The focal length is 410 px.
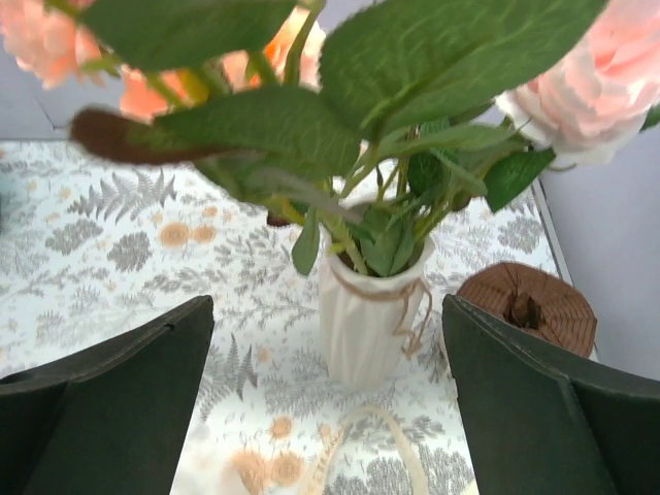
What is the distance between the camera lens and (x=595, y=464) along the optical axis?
64 millimetres

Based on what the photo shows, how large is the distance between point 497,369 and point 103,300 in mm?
512

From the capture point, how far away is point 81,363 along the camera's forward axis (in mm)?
84

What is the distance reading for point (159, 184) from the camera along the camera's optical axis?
598mm

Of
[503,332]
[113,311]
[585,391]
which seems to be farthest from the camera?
[113,311]

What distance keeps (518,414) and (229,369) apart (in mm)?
403

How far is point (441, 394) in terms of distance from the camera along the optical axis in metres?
0.433

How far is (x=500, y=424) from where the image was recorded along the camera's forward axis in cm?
9.8

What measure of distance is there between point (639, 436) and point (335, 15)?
556 mm

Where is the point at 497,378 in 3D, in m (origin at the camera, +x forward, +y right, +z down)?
(0.099, 0.041, 0.031)

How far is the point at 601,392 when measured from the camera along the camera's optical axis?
0.205 ft

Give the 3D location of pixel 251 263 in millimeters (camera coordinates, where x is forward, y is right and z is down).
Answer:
(522, -102, 15)

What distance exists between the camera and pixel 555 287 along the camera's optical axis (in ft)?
1.214

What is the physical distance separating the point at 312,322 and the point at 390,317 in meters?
0.218

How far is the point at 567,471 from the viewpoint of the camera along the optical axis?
71mm

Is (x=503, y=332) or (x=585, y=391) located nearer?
(x=585, y=391)

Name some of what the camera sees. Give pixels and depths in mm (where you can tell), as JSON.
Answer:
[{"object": "vase", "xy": [361, 320], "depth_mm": 277}, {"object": "flowers", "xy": [603, 77]}]

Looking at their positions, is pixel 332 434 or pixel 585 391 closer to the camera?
pixel 585 391
